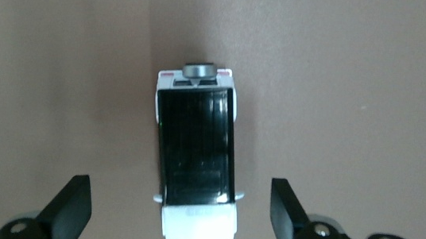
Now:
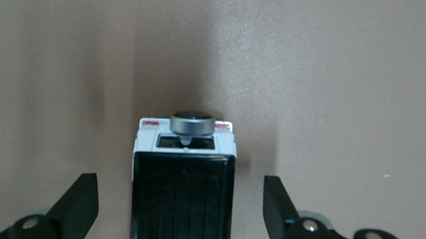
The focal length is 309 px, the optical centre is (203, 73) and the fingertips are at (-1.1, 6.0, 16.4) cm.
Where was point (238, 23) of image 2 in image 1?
out of view
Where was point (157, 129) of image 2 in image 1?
[173, 76]
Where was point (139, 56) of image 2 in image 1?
[153, 24]
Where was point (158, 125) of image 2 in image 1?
[173, 74]
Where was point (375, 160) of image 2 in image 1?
[353, 95]
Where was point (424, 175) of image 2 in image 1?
[395, 104]
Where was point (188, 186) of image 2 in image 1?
[199, 112]
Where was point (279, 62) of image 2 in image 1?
[267, 19]
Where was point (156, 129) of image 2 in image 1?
[172, 77]
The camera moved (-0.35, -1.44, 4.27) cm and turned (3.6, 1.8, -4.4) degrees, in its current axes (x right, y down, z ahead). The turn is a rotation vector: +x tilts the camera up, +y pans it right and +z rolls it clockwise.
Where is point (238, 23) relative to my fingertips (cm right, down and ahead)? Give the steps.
Match in image 1: out of view, so can't triangulate
Depth ≈ 17.7 cm
Right of the camera = (x − centre x) × depth ÷ focal length = (238 − 203) × 17.7 ÷ 309 = 2.0 cm
Down from the camera = (y − centre y) × depth ÷ focal length = (23 − 73) × 17.7 ÷ 309 = -2.9 cm
Offset = (right, down, depth) − fingertips = (2.0, -2.9, 17.7) − (-1.1, 6.0, 16.4) = (3.1, -8.9, 1.3) cm
Would closing now pinch that exact spot? no
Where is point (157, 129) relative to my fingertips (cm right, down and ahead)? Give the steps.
Match in image 1: (173, 76)
Lens distortion: small
Corrected for the turn = (173, 76) rotated by (-3.6, -1.8, 4.4) degrees = (162, 93)
Shift in y = 93 − 129 = -36 px
Pixels from centre = 93 − 73 = 20 px
Depth = (focal length × move down − pixels from centre × move ahead) ÷ shift = (309 × (-1.44) − 20 × 4.27) ÷ (-36) = (-444.96 − 85.4) ÷ (-36) = -530.36 ÷ (-36) = 14.7 cm
Right of the camera = (x − centre x) × depth ÷ focal length = (157 − 203) × 14.7 ÷ 309 = -2.2 cm
Down from the camera = (y − centre y) × depth ÷ focal length = (129 − 73) × 14.7 ÷ 309 = 2.7 cm
Offset = (right, down, depth) − fingertips = (-2.2, 2.7, 14.7) − (-1.1, 6.0, 16.4) = (-1.1, -3.3, -1.7) cm
Would closing now pinch that exact spot? no
